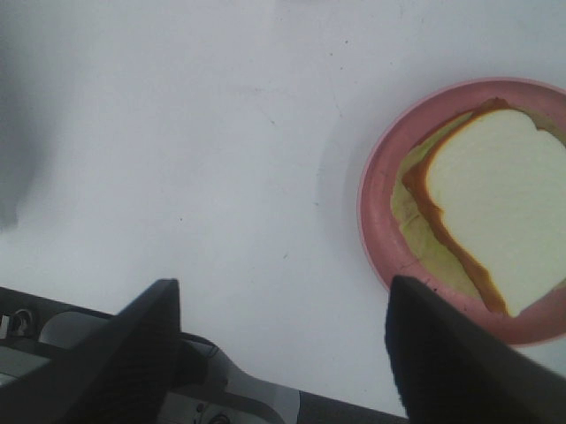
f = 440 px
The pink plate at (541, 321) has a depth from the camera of 34.9 centimeters.
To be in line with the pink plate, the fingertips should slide 20.5 centimeters to the right.
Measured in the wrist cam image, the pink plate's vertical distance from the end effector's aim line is 14.4 centimeters down.
